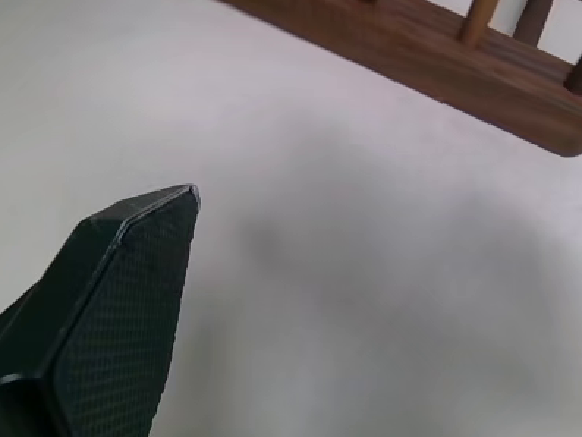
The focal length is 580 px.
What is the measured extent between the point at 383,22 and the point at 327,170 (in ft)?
0.176

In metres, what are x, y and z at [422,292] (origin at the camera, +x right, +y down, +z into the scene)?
(0.034, 0.019, 0.148)

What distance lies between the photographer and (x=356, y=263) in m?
0.152

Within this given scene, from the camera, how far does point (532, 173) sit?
0.176 m

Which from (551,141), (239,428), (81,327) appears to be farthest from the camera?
(551,141)

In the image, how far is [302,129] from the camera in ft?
0.583

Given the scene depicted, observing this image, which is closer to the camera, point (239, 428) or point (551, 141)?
point (239, 428)

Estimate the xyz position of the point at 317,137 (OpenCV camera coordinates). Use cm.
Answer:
(0.8, -2.5, 17.7)

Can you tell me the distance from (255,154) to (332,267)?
0.138 ft

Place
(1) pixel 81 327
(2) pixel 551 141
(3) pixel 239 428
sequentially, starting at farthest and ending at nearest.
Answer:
1. (2) pixel 551 141
2. (3) pixel 239 428
3. (1) pixel 81 327

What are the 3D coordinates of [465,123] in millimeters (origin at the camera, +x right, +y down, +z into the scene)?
(58, -31, 186)

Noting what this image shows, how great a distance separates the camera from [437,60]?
17.9 centimetres

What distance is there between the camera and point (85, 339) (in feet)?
0.217

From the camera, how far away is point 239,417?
0.422 feet

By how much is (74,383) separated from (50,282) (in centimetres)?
1.2

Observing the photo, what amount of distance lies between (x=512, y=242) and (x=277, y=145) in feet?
0.240

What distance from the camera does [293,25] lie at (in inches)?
7.84

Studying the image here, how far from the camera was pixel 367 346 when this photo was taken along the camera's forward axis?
5.51 inches

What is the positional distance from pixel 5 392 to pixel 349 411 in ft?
0.283

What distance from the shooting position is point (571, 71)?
0.174 m

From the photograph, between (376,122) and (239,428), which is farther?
(376,122)

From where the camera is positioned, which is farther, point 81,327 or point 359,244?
point 359,244

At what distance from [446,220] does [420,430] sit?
0.192 feet
